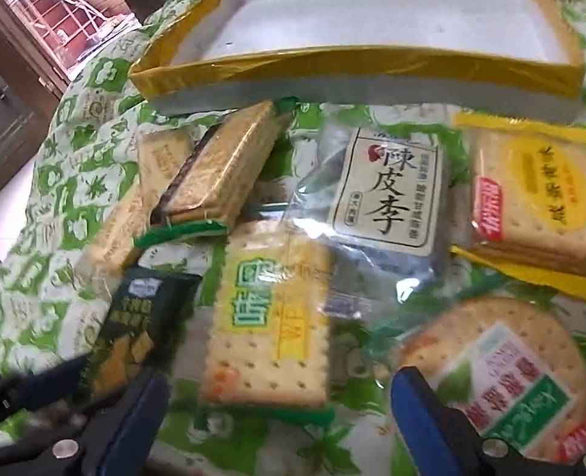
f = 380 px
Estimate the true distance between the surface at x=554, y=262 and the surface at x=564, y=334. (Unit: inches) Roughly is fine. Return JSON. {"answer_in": 1}
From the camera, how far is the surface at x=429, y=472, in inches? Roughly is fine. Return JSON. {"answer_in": 3}
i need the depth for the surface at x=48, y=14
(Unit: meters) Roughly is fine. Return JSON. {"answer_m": 2.76}
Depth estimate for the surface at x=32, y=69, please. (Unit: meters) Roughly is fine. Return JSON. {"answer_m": 1.45}
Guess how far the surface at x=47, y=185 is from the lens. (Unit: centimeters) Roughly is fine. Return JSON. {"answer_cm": 32}
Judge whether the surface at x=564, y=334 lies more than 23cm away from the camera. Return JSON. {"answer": false}
